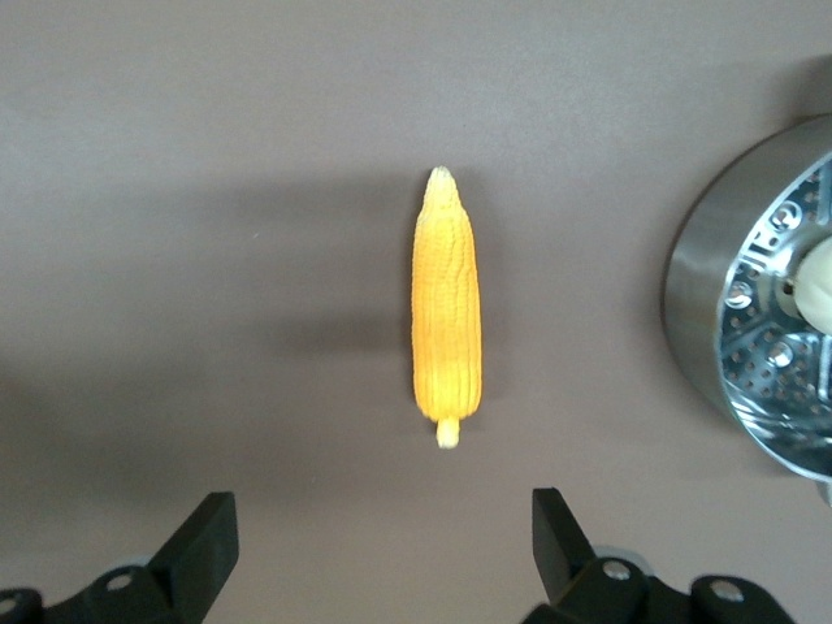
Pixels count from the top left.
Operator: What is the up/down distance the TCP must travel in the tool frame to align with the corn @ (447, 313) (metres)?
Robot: 0.039 metres up.
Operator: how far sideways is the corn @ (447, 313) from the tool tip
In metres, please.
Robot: 0.032 metres right.
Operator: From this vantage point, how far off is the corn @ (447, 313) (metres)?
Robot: About 0.343 metres.
